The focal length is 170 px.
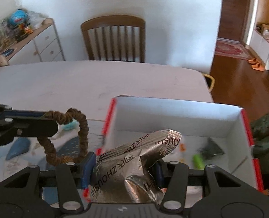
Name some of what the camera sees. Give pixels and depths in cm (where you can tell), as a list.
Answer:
- white table (77,83): 57.1 cm
- wooden chair (113,39): 118.0 cm
- crinkled silver foil packet (137,159): 10.5 cm
- hair tie (68,138)
- box (169,106): 34.8 cm

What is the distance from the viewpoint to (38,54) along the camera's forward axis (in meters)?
1.046

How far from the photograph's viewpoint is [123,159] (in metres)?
0.106

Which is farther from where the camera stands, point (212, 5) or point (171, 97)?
point (212, 5)

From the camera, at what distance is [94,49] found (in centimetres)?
123.5

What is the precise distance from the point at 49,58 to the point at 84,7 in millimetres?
484

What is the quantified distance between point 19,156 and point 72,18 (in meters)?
1.167

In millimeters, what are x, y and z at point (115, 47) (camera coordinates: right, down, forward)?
(-137, -459, 1220)

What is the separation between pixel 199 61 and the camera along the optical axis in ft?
4.295

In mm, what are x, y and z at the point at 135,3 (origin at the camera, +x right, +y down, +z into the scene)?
(15, -742, 1047)

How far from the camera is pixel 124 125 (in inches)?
16.00

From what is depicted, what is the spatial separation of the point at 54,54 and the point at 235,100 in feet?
5.750

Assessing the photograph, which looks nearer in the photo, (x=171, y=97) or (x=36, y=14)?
(x=171, y=97)

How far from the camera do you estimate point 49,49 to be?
117.5 cm

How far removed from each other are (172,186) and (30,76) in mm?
756

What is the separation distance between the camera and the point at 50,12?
1107 mm

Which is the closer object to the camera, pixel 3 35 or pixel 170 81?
pixel 170 81

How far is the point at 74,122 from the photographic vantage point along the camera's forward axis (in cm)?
43.6
